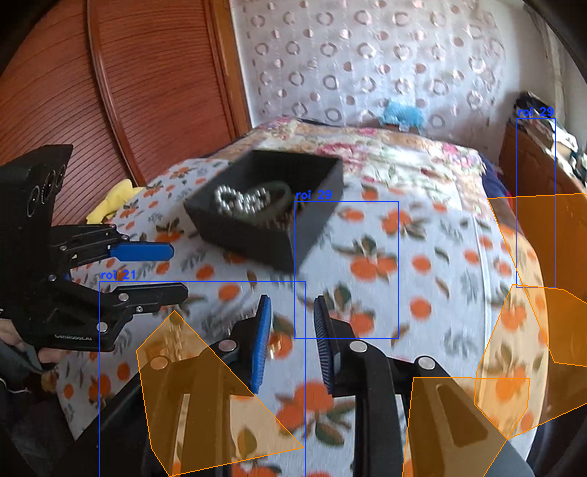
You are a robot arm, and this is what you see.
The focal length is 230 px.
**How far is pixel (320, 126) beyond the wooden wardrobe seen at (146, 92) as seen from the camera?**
approx. 60.3 cm

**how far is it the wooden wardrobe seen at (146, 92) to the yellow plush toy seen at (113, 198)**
approx. 54.4 cm

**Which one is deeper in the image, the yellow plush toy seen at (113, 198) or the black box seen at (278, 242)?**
the yellow plush toy

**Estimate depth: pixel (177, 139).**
approx. 91.5 cm

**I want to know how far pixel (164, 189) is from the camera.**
approx. 37.1 cm

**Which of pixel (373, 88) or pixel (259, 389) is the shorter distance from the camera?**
pixel (259, 389)

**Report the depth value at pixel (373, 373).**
approx. 6.2 cm

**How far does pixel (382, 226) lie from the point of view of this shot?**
approx. 23.1 cm

